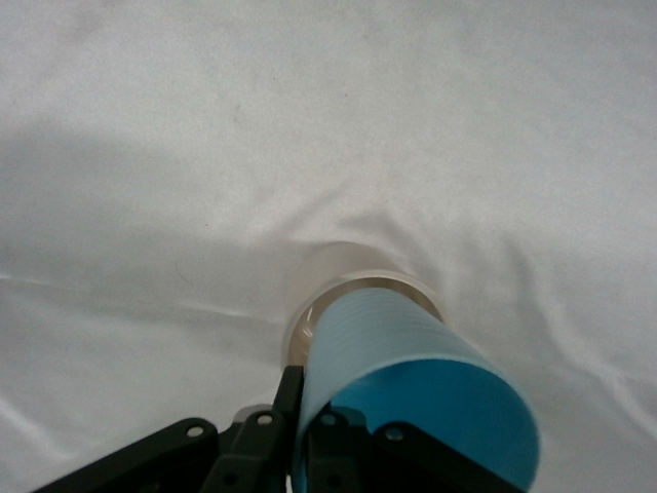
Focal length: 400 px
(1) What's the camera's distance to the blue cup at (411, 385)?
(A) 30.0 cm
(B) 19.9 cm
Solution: B
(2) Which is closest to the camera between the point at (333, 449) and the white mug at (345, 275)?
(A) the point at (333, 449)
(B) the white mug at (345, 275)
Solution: A
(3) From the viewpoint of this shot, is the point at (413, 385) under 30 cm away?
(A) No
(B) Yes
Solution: B
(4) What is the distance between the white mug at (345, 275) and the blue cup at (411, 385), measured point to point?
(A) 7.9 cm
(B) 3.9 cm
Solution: A
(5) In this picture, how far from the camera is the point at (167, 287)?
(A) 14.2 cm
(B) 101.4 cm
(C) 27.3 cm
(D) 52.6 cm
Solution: C
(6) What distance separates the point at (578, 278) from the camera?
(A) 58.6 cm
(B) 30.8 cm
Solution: B
